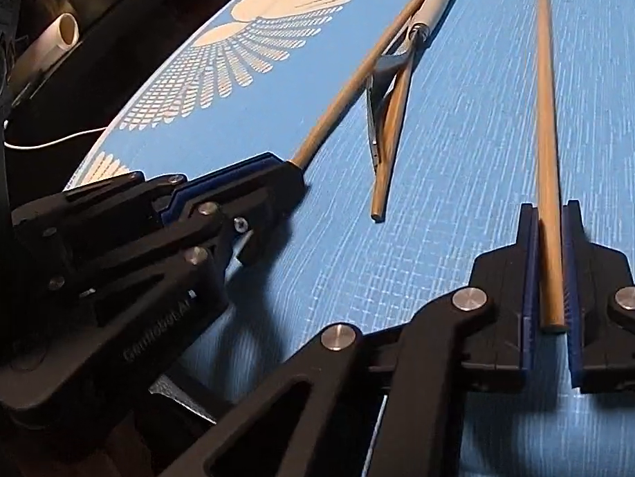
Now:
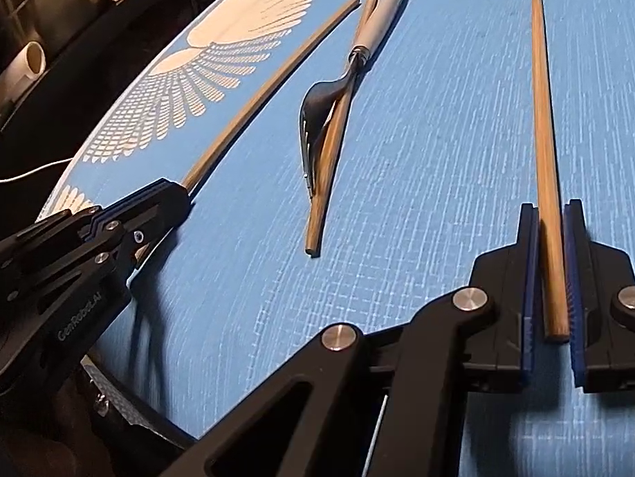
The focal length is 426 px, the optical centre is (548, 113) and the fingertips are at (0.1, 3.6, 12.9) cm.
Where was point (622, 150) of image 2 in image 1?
out of view
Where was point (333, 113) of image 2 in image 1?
[395, 85]
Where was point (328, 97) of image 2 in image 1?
[389, 70]
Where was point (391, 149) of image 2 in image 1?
[456, 121]
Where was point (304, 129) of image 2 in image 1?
[369, 98]
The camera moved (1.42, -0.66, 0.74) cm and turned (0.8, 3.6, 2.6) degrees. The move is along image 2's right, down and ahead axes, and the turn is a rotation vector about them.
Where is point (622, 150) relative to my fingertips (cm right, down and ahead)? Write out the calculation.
Same point in image 1: out of view, so can't triangulate
Estimated depth ≈ 15.4 cm
Right of the camera = (x - centre x) * depth / focal length = (622 - 548) * 15.4 / 426 = 2.7 cm
Down from the camera = (y - centre y) * depth / focal length = (150 - 113) * 15.4 / 426 = 1.3 cm
Offset = (right, down, depth) - fingertips = (2.7, 1.3, 15.4) - (0.1, 3.6, 12.9) = (2.6, -2.3, 2.5) cm
Between the fingers? no
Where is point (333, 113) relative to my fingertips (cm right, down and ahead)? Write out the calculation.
Same point in image 1: (395, 85)
Lens distortion: too large to triangulate
Estimated depth ≈ 17.9 cm
Right of the camera ≈ -9.9 cm
Down from the camera ≈ 0.0 cm
Offset = (right, down, depth) - fingertips = (-9.9, 0.0, 17.9) - (0.1, 3.6, 12.9) = (-10.0, -3.6, 5.0) cm
Between the fingers? no
